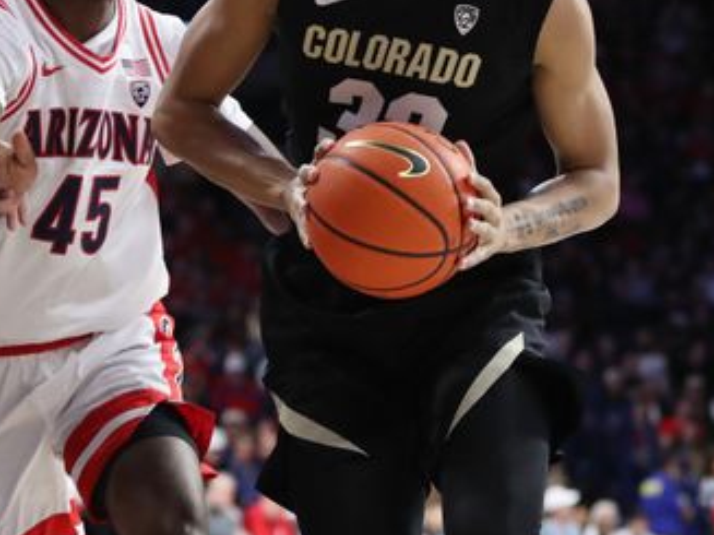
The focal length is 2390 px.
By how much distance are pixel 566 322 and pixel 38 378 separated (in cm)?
1947

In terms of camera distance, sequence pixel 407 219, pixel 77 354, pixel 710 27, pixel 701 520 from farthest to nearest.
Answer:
pixel 710 27 → pixel 701 520 → pixel 77 354 → pixel 407 219

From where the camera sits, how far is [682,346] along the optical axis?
23.9m

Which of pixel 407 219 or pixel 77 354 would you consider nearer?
pixel 407 219

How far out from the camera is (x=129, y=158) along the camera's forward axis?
18.4 feet

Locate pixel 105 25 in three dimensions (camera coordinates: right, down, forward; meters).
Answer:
(-0.61, -0.58, 5.76)

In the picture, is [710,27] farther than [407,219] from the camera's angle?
Yes

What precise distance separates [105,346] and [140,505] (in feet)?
1.61

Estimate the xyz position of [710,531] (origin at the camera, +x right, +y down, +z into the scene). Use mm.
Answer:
(2898, 2165, 19696)

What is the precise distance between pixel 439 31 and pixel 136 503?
3.96 ft

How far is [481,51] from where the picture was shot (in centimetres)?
508

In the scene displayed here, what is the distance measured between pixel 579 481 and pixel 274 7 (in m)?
16.3

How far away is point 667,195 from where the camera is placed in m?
26.7

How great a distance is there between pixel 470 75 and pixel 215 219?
67.9 feet

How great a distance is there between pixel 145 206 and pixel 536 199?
110cm

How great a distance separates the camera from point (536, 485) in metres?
4.99

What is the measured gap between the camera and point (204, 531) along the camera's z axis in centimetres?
518

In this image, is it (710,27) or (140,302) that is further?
(710,27)

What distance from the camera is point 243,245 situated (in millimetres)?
25341

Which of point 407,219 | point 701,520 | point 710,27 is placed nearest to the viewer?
point 407,219

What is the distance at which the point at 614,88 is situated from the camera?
2825cm

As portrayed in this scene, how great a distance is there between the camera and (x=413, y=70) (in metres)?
5.09

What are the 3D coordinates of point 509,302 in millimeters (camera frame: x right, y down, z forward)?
(331, 76, 5191)
